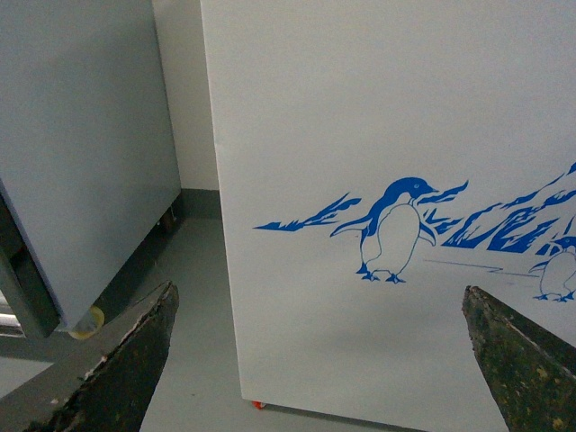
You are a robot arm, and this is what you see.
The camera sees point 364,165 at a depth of 338 millimeters.
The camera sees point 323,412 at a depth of 550 millimeters.
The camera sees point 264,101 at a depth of 326 millimeters.
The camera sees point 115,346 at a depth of 71 millimeters.
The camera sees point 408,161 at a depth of 329 millimeters.
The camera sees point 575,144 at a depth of 298 millimeters.
